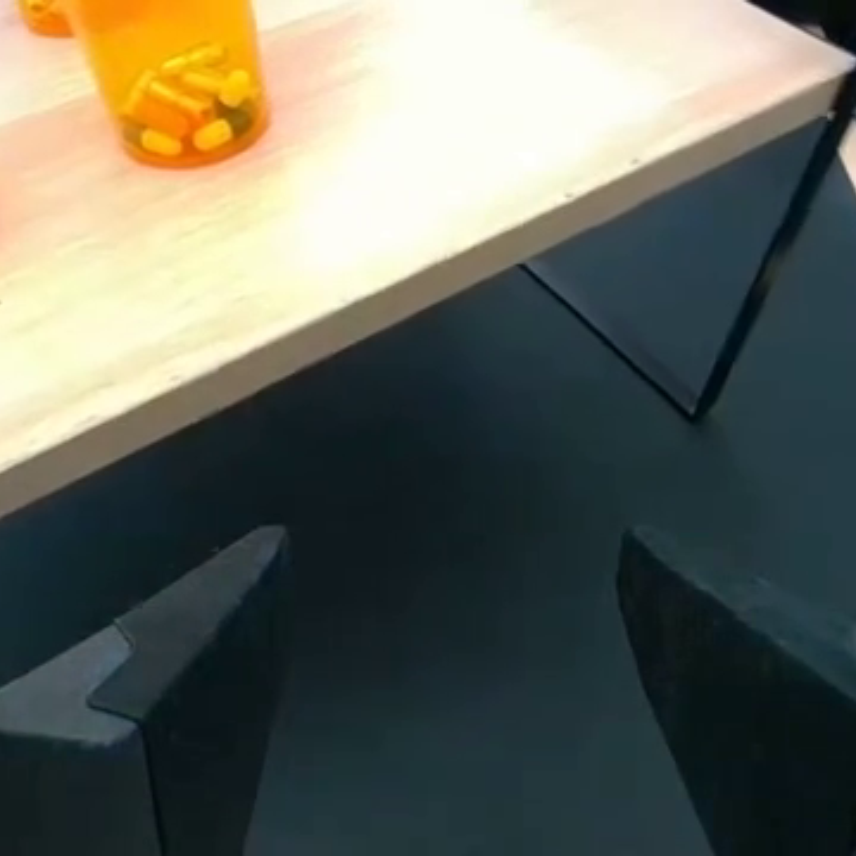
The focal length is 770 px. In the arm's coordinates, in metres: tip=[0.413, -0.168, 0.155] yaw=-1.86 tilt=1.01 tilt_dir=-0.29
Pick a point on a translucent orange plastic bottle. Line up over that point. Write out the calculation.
Translucent orange plastic bottle: at (172, 48)
Spot straight below the gripper: (412, 816)
Offset right in the image ≈ -0.055 m
Offset up in the image ≈ 0.118 m
Image right, in the arm's axes = (cos(yaw), sin(yaw)) = (cos(-1.86), sin(-1.86)) = (-0.285, -0.958)
Image up, in the arm's axes = (-sin(yaw), cos(yaw)) = (0.958, -0.285)
Move = offset right × image right + offset up × image up = -0.055 × (-0.285, -0.958) + 0.118 × (0.958, -0.285) = (0.129, 0.019) m
Goal = tip + move = (0.413, -0.168) + (0.129, 0.019) = (0.542, -0.149) m
Length of the move = √(0.129² + 0.019²) = 0.130 m
Already lined up (within 0.02 m)? 0.130 ≥ 0.02, so no
